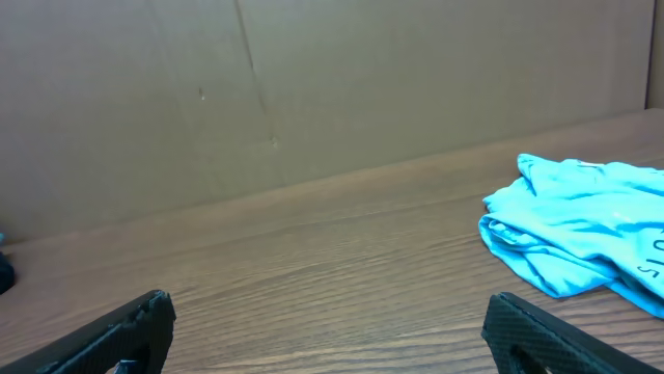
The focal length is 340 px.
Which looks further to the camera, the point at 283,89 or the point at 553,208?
the point at 283,89

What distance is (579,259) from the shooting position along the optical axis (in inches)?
11.85

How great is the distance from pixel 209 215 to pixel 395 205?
336 millimetres

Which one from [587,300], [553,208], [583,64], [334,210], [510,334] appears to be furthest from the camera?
[583,64]

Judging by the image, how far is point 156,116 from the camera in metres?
0.594

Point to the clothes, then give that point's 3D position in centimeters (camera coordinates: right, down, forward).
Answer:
[581, 234], at (24.0, 4.6, 31.7)

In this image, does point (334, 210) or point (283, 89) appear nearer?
point (334, 210)

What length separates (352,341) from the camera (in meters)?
0.301

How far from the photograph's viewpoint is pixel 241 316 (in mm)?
362

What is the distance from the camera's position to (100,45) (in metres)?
0.547

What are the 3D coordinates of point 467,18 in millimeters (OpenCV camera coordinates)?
(220, -267, 533)

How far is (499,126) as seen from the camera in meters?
0.600

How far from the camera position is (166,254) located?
51.9 centimetres

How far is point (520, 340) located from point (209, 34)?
593mm

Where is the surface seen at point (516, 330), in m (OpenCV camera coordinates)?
(0.045, 0.035, 0.081)

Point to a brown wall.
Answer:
(310,94)

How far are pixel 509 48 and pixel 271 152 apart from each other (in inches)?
17.38

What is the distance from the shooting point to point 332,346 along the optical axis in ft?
0.990

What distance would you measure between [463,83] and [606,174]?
273mm
